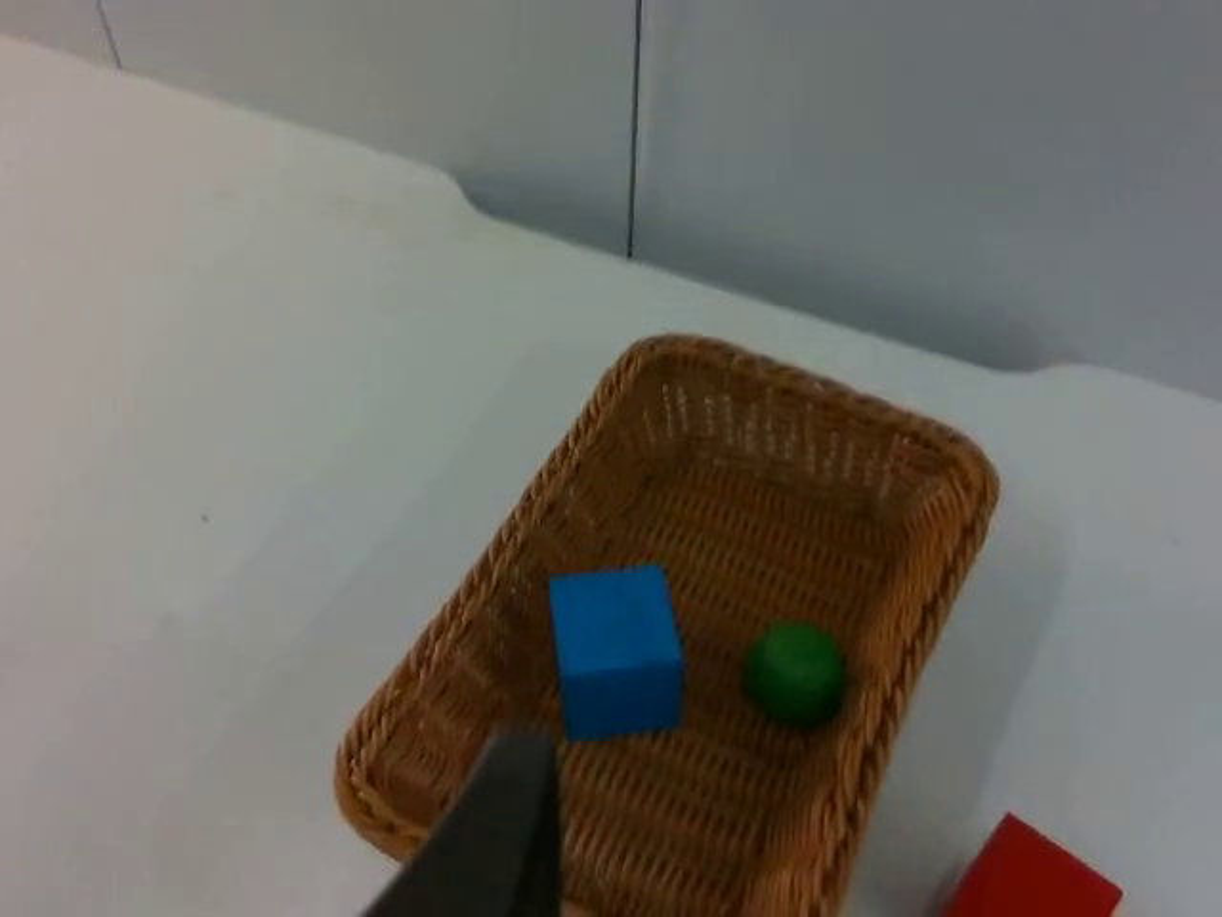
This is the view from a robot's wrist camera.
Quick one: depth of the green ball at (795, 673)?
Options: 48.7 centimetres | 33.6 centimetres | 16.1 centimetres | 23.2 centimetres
48.7 centimetres

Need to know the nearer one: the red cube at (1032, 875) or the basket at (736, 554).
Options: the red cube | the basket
the red cube

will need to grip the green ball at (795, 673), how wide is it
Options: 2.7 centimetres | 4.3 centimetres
4.3 centimetres

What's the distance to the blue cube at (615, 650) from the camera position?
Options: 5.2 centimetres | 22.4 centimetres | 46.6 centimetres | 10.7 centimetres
46.6 centimetres

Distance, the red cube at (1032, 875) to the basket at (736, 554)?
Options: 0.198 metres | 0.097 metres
0.198 metres

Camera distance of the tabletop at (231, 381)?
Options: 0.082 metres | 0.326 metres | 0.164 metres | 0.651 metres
0.651 metres

